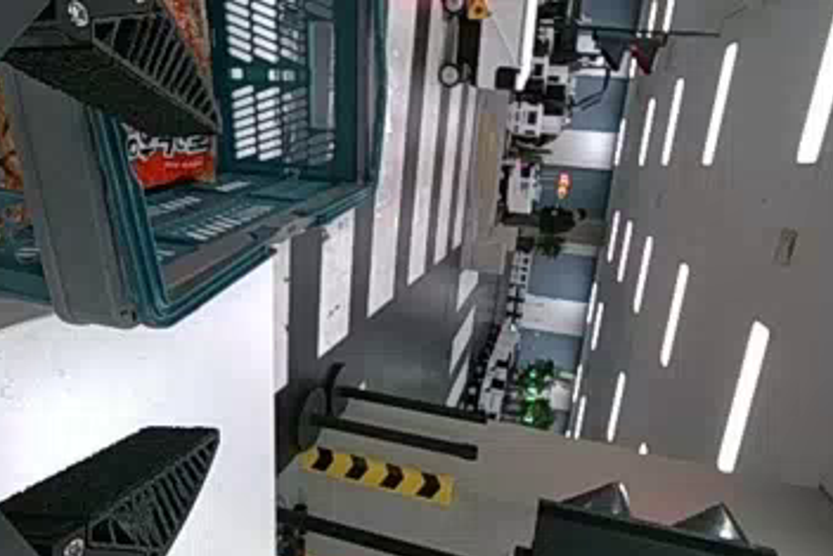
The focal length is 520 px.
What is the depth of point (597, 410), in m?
10.02
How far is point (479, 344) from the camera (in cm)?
1071.9
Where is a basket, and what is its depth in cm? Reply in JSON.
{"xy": [140, 251], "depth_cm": 20.6}
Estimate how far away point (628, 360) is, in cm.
818.3
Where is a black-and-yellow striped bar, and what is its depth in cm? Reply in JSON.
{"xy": [382, 476], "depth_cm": 255.4}
